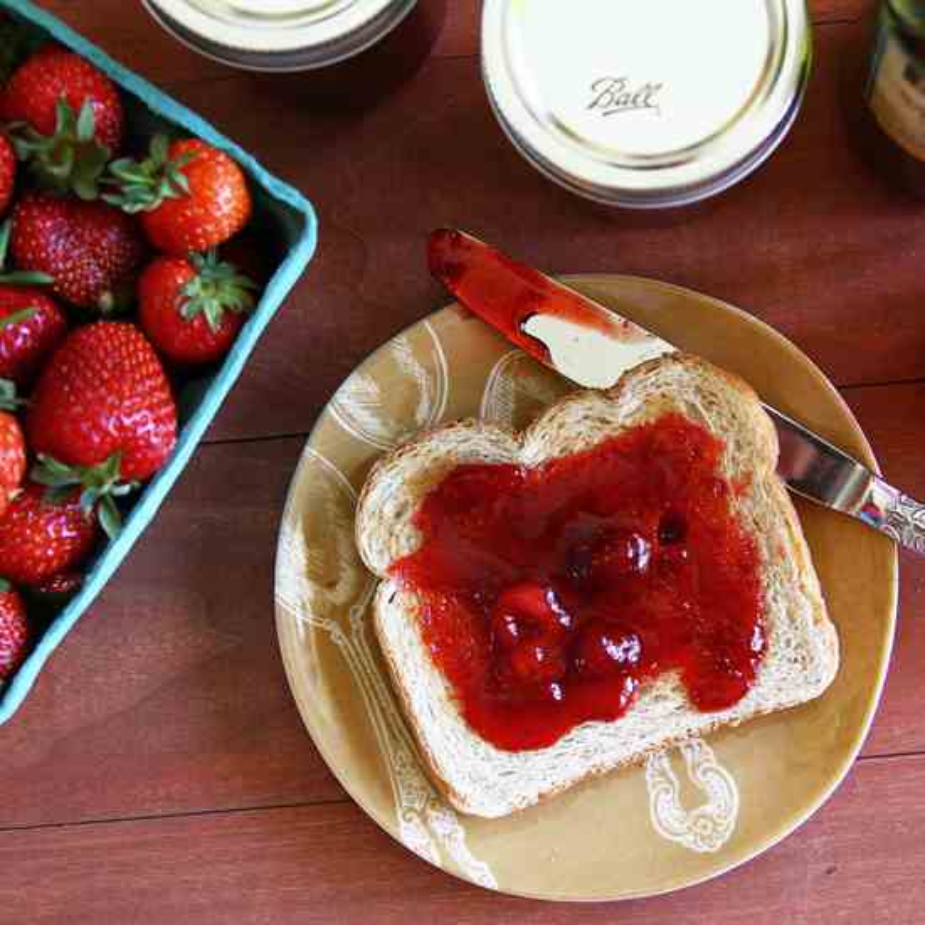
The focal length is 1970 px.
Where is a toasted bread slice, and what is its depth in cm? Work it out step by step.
Position in the image: (660, 697)
Opposite edges: (401, 693), (781, 481)
Size in the image = sqrt((781 - 401)^2 + (693 - 481)^2) = 435 px
Physical size ≈ 11.5 cm
Depth = focal length * physical size / size in the image = 1970 * 11.5 / 435 = 52.1 cm
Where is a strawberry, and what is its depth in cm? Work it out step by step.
Position in the image: (101, 416)
Opposite edges: (105, 527), (111, 322)
Size in the image = sqrt((111 - 105)^2 + (527 - 322)^2) = 205 px
Physical size ≈ 5.0 cm
Depth = focal length * physical size / size in the image = 1970 * 5.0 / 205 = 48.0 cm
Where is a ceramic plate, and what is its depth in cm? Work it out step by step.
Position in the image: (619, 806)
Opposite edges: (332, 407), (791, 831)
Size in the image = sqrt((791 - 332)^2 + (831 - 407)^2) = 625 px
Physical size ≈ 16.6 cm
Depth = focal length * physical size / size in the image = 1970 * 16.6 / 625 = 52.3 cm
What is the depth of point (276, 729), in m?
0.544
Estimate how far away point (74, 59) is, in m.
0.492
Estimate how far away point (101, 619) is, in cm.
54.7
